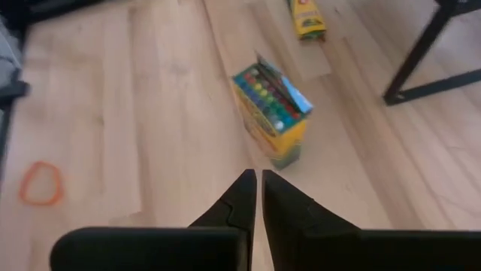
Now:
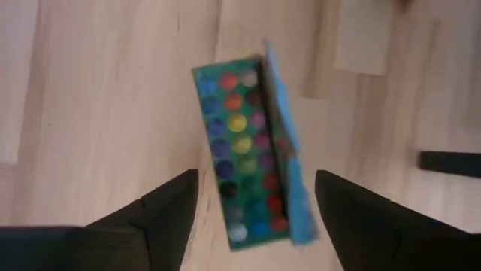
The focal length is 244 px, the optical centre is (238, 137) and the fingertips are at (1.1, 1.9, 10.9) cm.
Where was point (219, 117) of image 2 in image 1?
[249, 87]
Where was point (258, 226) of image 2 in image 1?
[286, 119]
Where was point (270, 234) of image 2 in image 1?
[294, 120]
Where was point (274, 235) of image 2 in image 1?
[296, 120]
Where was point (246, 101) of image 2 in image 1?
[257, 78]
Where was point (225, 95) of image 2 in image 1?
[248, 77]
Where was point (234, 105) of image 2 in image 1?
[253, 81]
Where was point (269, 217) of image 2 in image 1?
[289, 113]
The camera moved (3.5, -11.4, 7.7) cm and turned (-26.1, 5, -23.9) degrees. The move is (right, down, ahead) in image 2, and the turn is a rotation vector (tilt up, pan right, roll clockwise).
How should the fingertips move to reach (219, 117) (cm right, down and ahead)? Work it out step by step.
In image 1: (249, 87)
Lens distortion: small
Without the rotation = (249, 87) rotated by (26.1, -5, 23.9) degrees = (278, -40)
Disparity in y = -40 − 117 = -157 px
Pixels from centre = -40 − 137 = -177 px
Depth = (focal length × move down − pixels from centre × move ahead) / disparity = (244 × (-11.4) − (-177) × 7.7) / (-157) = (-2781.6 − (-1362.9)) / (-157) = -1418.7 / (-157) = 9.0 cm
Right of the camera = (x − centre x) × depth / focal length = (219 − 238) × 9.0 / 244 = -0.7 cm
Down from the camera = (y − centre y) × depth / focal length = (117 − 137) × 9.0 / 244 = -0.7 cm
Offset = (right, down, depth) − fingertips = (-0.7, -0.7, 9.0) − (1.1, 1.9, 10.9) = (-1.8, -2.6, -1.9) cm
Would closing now pinch that exact spot? no
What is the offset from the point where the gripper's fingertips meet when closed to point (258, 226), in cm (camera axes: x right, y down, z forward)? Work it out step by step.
In image 1: (286, 119)
Lens distortion: small
Without the rotation = (286, 119) rotated by (26.1, -5, 23.9) degrees = (298, 20)
Disparity in y = 20 − 226 = -206 px
Pixels from centre = 20 − 137 = -117 px
Depth = (focal length × move down − pixels from centre × move ahead) / disparity = (244 × (-11.4) − (-117) × 7.7) / (-206) = (-2781.6 − (-900.9)) / (-206) = -1880.7 / (-206) = 9.1 cm
Right of the camera = (x − centre x) × depth / focal length = (258 − 238) × 9.1 / 244 = 0.7 cm
Down from the camera = (y − centre y) × depth / focal length = (226 − 137) × 9.1 / 244 = 3.3 cm
Offset = (right, down, depth) − fingertips = (0.7, 3.3, 9.1) − (1.1, 1.9, 10.9) = (-0.4, 1.4, -1.8) cm
Would closing now pinch that exact spot? yes
